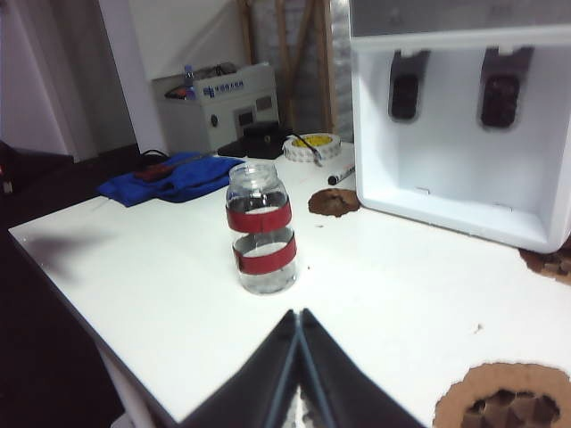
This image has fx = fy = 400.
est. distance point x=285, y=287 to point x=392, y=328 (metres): 0.115
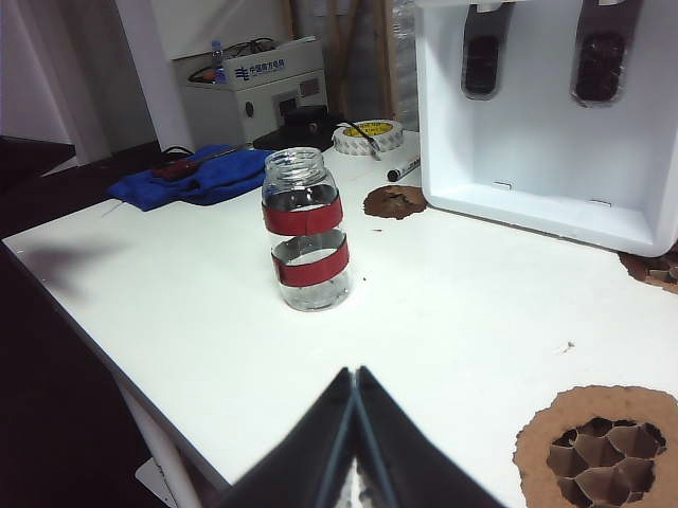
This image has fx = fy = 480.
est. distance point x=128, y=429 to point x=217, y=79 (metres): 1.284
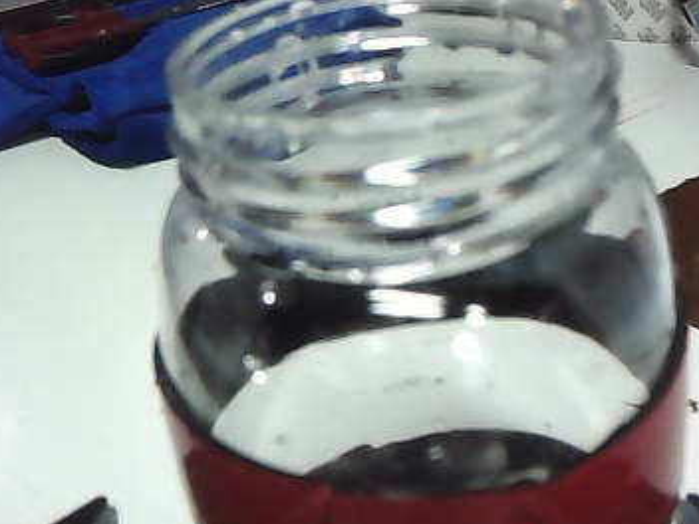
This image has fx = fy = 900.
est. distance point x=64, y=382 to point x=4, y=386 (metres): 0.018
